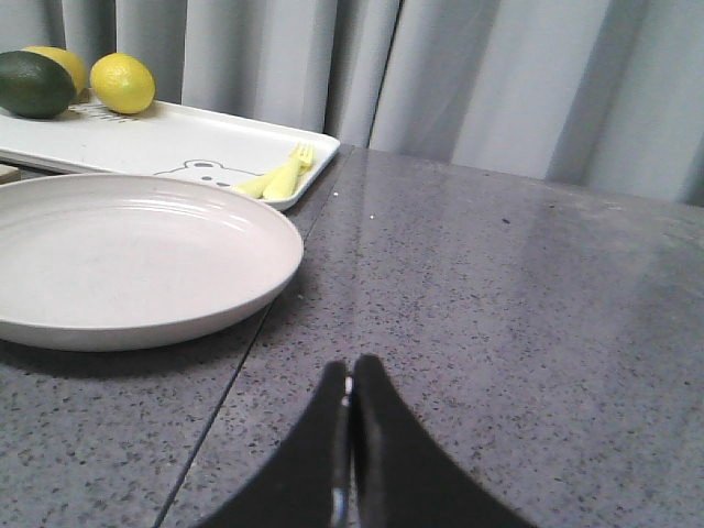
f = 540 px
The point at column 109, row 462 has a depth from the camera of 19 centimeters.
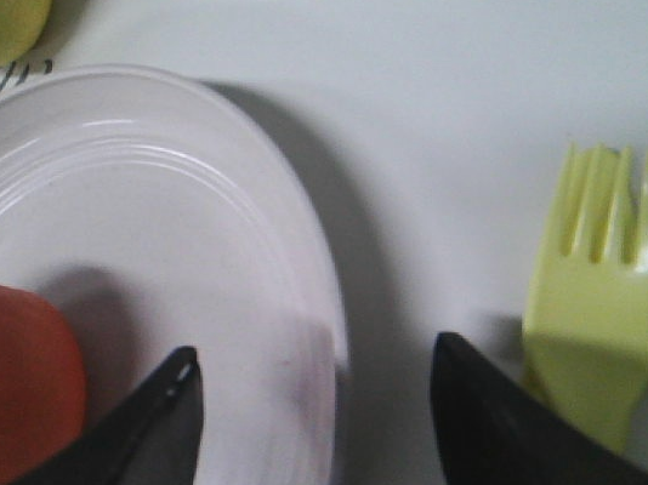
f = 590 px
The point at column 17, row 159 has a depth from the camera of 21 centimeters.
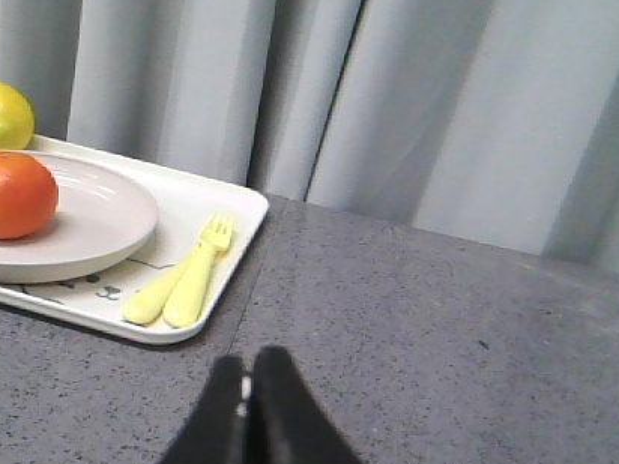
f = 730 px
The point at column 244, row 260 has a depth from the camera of 57 centimeters.
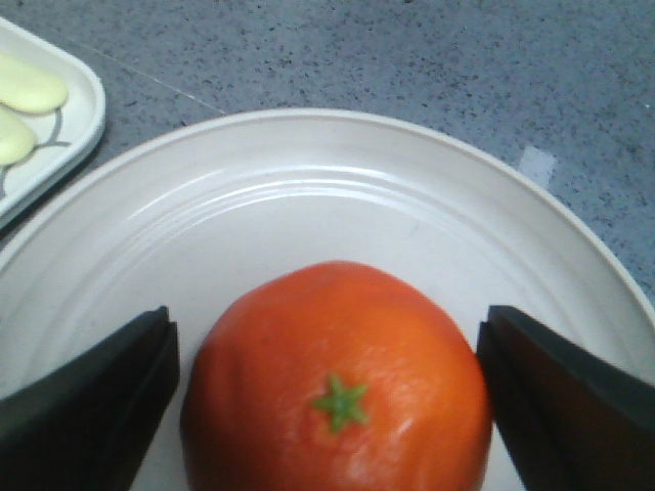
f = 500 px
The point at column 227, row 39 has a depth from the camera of 23 centimeters.
